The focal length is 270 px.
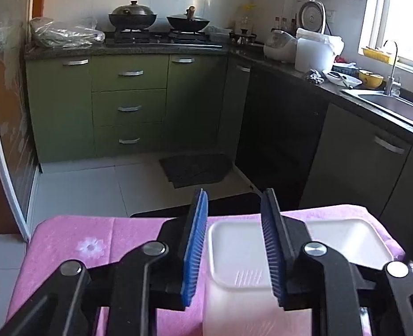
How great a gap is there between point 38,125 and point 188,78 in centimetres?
100.6

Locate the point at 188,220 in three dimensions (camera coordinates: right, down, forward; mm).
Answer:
(-7, 20, 101)

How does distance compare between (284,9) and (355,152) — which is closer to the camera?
(355,152)

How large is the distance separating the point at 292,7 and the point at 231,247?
6.670 ft

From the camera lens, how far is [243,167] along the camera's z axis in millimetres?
1734

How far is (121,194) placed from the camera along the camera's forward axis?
61.99 inches

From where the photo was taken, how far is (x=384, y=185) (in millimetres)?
812

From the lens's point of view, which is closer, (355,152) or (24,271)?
(24,271)

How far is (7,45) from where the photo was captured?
3.063ft

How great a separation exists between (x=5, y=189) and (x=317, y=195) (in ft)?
4.563

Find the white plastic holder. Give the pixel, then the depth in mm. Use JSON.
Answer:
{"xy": [254, 289], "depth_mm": 160}

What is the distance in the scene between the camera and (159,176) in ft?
5.818

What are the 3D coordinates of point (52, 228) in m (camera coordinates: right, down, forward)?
(-0.242, 0.101, 0.372)

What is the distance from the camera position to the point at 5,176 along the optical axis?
3.059 feet

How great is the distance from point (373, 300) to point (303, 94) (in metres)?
1.178

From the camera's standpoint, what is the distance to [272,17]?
1.832m

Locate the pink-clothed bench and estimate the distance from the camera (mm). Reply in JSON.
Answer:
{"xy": [67, 240], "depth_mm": 361}

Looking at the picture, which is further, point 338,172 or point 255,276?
point 338,172

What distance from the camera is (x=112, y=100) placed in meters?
1.547
